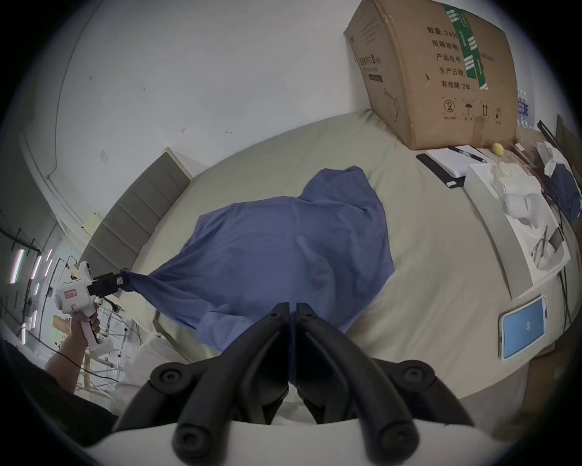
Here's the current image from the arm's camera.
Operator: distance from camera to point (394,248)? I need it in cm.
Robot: 26.6cm
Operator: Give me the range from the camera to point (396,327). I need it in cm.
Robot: 19.0cm
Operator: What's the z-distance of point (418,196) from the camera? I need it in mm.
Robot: 303mm
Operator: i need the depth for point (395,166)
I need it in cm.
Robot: 38.6cm
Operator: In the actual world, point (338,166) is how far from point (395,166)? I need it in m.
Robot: 0.168m
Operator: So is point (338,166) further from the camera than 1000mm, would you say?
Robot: no
